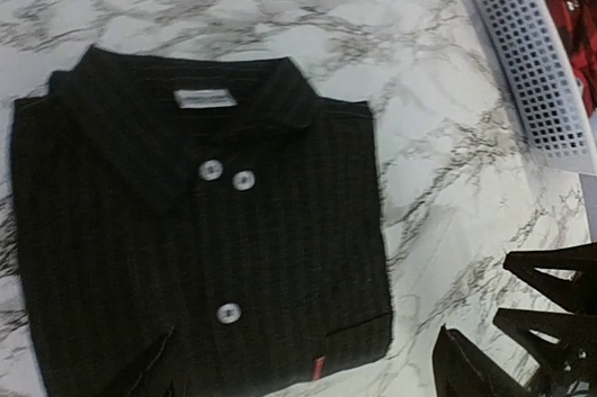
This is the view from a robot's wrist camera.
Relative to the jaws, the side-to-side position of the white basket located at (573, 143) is thirty-one centimetres right.
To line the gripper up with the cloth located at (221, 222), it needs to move five centimetres left.
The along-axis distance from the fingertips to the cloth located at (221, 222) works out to twelve centimetres.
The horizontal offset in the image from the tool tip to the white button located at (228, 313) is five centimetres left.
